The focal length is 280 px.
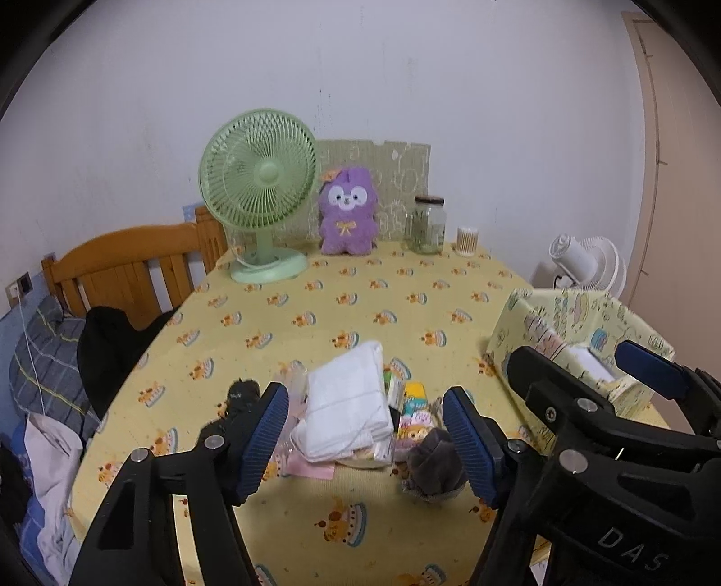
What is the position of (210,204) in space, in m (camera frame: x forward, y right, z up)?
(0.366, -0.243, 0.175)

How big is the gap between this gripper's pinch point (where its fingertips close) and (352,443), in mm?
58

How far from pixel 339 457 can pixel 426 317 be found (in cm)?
27.8

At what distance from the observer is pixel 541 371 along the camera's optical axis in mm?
83

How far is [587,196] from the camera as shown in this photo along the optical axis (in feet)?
2.274

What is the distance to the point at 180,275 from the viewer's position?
682 mm

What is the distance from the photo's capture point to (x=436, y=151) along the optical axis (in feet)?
2.045

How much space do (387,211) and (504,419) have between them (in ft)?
1.980

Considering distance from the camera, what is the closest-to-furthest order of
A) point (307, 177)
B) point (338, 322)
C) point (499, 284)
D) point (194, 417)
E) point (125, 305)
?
point (194, 417) < point (338, 322) < point (307, 177) < point (499, 284) < point (125, 305)

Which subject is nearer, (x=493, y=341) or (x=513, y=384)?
(x=513, y=384)

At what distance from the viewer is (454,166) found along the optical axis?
2.123ft

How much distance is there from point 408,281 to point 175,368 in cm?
41.6

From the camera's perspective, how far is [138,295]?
68.6cm

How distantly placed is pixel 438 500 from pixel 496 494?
14.0 centimetres

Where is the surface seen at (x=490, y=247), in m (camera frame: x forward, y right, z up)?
(0.778, 0.393, 0.210)

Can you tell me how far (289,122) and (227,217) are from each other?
7.44 inches

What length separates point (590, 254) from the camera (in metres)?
0.630

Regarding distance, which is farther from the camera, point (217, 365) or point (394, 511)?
point (217, 365)

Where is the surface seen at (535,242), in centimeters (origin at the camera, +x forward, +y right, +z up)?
(77.9, 57.5, 24.4)

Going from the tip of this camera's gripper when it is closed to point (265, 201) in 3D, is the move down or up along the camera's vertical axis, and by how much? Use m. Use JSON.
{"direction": "up", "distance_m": 0.219}

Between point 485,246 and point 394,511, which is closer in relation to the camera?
point 394,511

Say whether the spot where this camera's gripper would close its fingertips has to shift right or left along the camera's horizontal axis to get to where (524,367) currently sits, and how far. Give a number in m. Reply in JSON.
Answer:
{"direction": "right", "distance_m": 0.062}

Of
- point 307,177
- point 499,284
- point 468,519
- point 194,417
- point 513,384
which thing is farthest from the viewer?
point 499,284

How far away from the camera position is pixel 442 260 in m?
0.618

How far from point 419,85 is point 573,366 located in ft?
2.374

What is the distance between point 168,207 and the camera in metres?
0.599

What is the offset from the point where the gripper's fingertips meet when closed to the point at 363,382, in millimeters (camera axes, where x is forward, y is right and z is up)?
(59, 0, -11)
